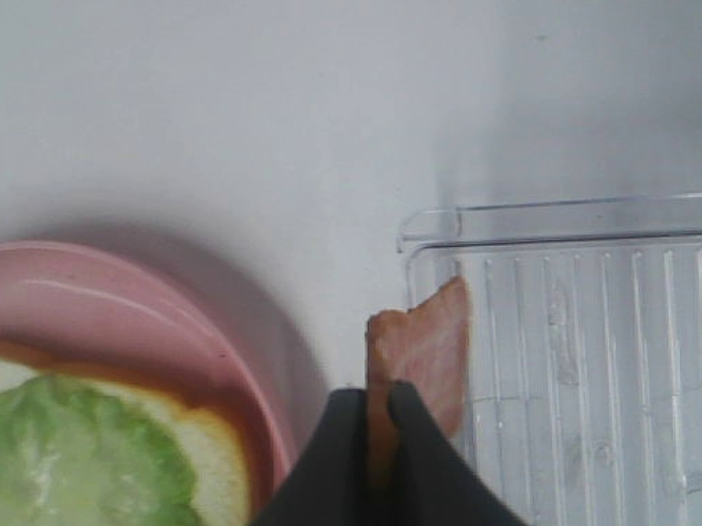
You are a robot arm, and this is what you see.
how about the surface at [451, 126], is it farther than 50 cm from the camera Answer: no
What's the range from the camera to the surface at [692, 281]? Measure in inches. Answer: The depth is 9.9 in.
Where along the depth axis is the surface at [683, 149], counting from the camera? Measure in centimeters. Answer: Somewhere near 24.5 cm.
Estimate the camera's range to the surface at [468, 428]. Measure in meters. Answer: Roughly 0.273 m.
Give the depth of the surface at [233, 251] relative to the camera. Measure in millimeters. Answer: About 284 mm from the camera.
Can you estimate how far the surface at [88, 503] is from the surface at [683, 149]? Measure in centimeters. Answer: Close to 26.0 cm.
